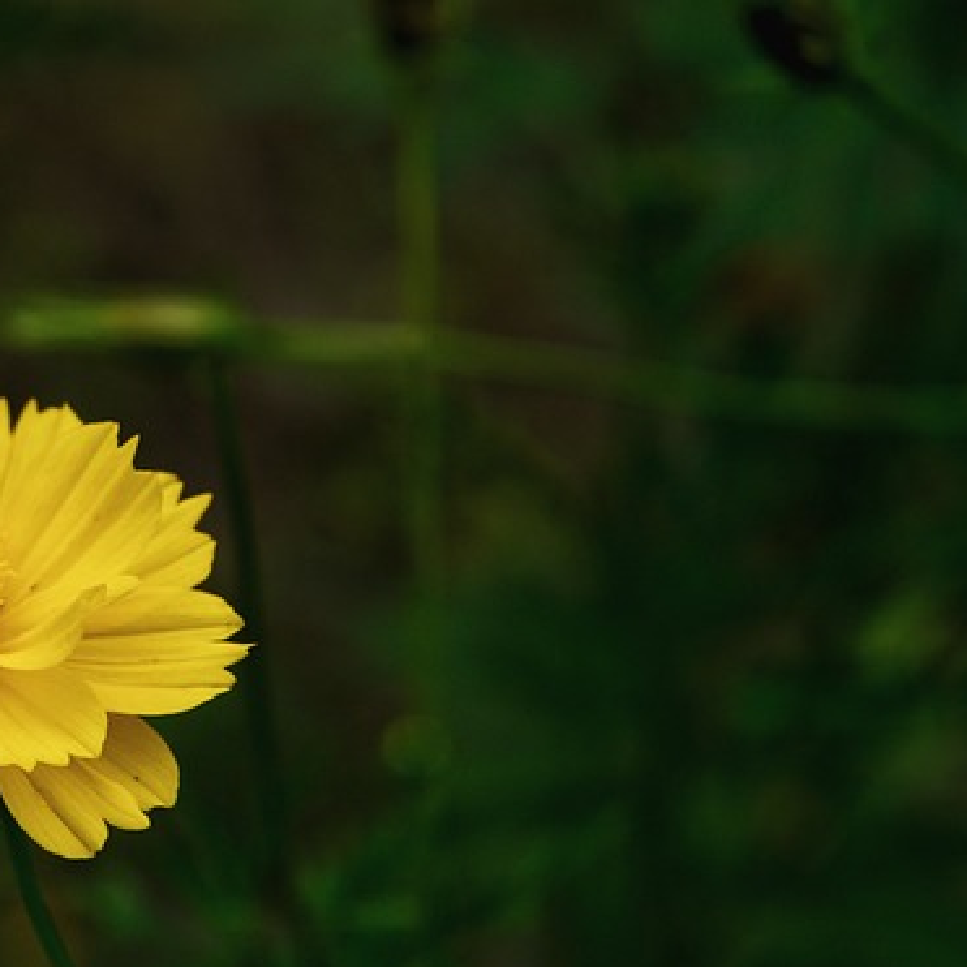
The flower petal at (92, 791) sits 26.0 centimeters from the camera.
